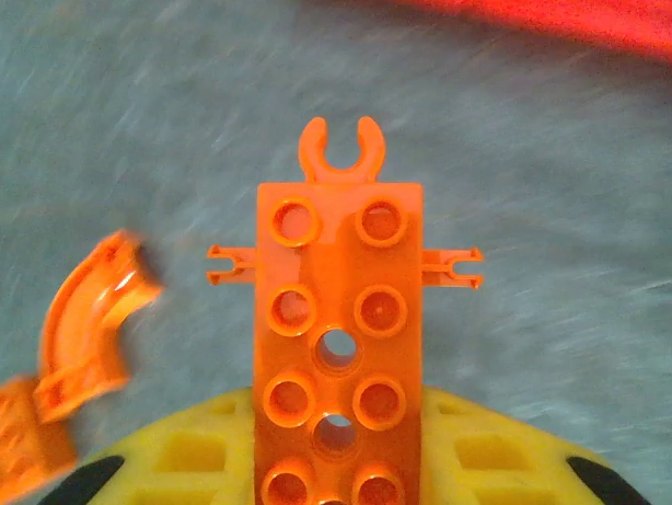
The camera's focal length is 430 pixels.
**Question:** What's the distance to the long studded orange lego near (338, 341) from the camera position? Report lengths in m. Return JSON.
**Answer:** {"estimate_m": 0.190}

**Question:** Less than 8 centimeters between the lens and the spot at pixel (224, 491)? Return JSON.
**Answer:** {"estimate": true}

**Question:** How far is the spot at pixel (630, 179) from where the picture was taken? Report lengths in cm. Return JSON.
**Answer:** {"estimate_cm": 18.5}

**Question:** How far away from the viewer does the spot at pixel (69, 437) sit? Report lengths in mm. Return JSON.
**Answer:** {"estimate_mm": 207}

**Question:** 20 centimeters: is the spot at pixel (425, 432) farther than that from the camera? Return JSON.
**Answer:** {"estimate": false}

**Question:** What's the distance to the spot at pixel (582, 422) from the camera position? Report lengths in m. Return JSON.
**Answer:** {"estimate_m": 0.170}

